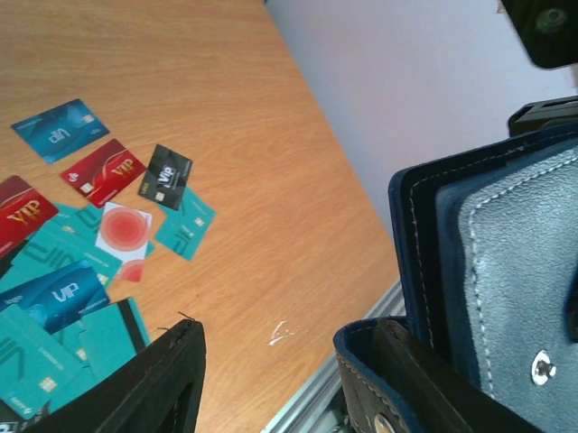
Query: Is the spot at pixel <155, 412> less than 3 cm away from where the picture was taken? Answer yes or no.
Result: no
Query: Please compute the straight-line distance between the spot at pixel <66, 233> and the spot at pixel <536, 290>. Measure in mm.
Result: 404
